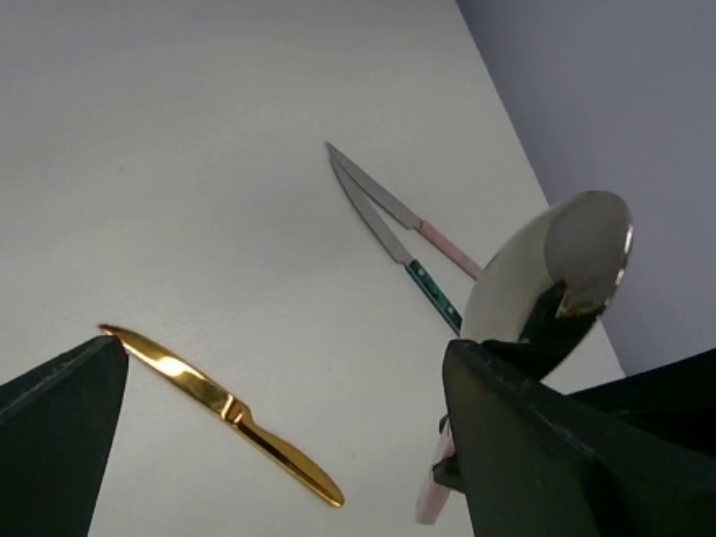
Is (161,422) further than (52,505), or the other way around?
(161,422)

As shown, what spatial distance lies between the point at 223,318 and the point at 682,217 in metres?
0.531

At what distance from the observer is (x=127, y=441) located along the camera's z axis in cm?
38.0

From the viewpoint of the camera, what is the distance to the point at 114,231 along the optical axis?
411 mm

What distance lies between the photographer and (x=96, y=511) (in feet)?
1.174

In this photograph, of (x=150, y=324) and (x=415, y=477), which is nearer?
(x=150, y=324)

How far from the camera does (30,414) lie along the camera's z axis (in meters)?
0.096

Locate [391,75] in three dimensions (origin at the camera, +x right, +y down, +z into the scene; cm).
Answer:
(3.2, -19.1, 63.7)

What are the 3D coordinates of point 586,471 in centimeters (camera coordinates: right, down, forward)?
(2.7, 2.4, 7.6)

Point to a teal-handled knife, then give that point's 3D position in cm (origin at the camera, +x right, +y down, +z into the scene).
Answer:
(420, 277), at (5.5, 0.8, 57.8)

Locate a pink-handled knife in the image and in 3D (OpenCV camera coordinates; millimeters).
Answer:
(392, 209), at (31, -54, 583)

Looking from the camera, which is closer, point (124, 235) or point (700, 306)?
point (124, 235)

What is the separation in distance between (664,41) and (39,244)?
62.7 centimetres

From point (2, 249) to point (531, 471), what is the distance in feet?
1.183

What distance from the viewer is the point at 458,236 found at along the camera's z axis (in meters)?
0.634

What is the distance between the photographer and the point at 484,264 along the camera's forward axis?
646 millimetres

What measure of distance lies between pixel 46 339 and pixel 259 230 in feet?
0.586

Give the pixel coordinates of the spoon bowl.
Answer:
(555, 269)

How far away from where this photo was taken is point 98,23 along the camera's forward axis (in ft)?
1.459

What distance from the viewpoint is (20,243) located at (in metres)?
0.371
